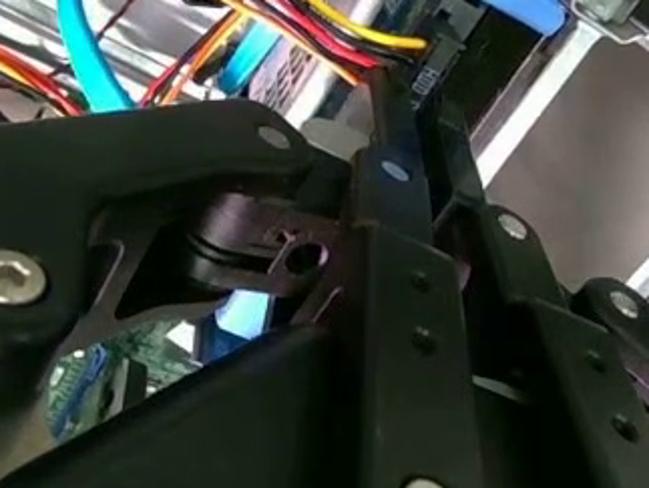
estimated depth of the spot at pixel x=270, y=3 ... 6.3 in.
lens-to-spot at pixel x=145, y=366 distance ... 13.3 in.
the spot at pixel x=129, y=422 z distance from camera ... 2.8 in.
